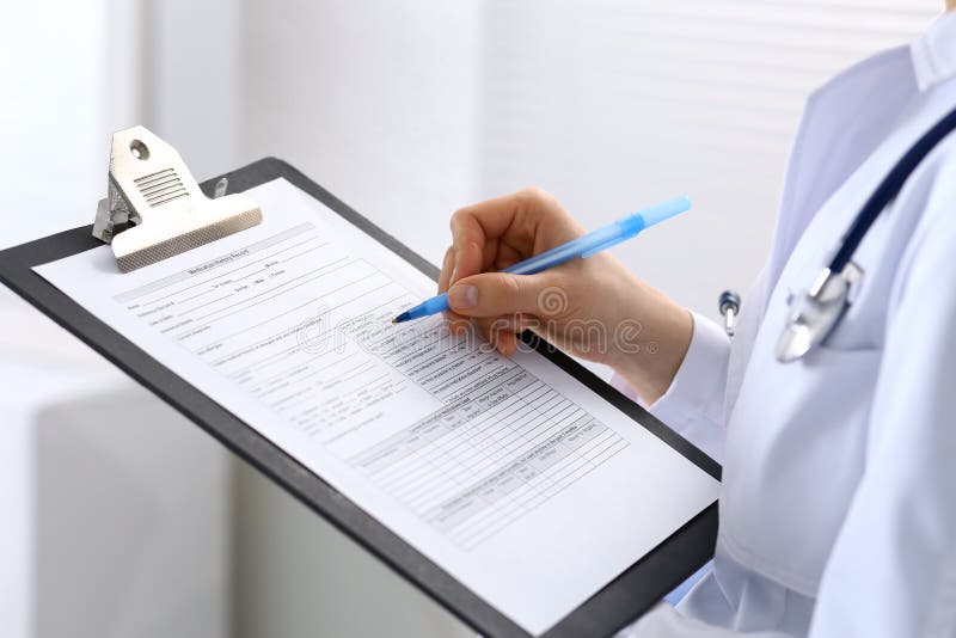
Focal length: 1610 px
how long the blue ballpoint pen is? [m]
0.142 meters
I'm wondering how far the metal clip on clipboard @ (161,203) is from the blue ballpoint pen @ (569,250). [m]
0.180 meters
